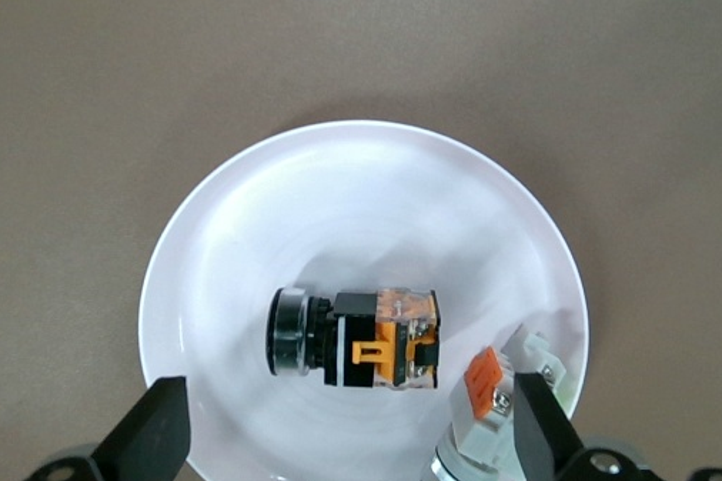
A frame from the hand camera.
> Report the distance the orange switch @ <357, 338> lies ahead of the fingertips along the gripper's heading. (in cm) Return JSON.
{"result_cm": 4.5}
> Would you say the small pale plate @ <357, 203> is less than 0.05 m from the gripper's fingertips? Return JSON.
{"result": false}
